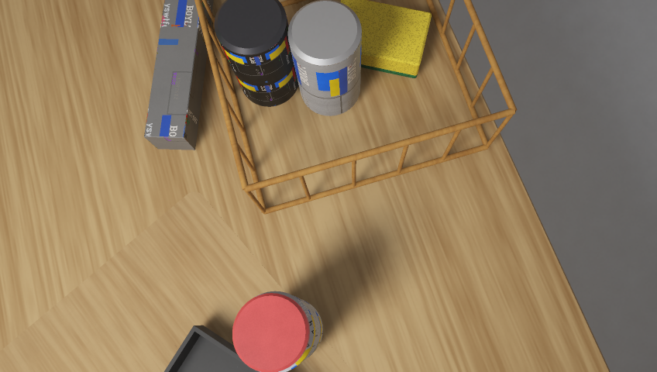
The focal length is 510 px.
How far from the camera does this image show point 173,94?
1.761ft

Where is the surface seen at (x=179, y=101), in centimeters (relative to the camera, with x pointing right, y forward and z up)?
(-15.5, 53.4, 8.8)

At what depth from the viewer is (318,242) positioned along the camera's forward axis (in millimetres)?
529

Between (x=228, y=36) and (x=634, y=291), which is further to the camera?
(x=634, y=291)

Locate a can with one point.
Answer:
[327, 56]

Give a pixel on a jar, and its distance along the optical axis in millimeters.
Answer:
(276, 332), 370 millimeters

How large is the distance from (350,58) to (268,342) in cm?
25.0

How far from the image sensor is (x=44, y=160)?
567 millimetres

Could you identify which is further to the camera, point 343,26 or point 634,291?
point 634,291

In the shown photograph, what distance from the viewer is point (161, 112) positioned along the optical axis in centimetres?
53.2

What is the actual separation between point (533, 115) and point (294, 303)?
4.249 feet

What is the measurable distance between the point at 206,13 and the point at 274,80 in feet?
0.47

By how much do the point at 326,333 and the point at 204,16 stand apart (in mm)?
328

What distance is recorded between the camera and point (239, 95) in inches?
22.68

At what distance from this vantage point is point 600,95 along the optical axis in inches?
58.44

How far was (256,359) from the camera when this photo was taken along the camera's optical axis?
14.39 inches

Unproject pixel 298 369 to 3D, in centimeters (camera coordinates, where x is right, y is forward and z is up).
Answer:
(-2.9, 49.8, -17.7)

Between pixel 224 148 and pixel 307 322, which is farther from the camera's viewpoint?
pixel 224 148

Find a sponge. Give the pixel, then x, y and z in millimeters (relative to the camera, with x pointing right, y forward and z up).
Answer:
(391, 36), at (67, 550, 159)

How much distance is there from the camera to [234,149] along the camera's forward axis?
0.45 m
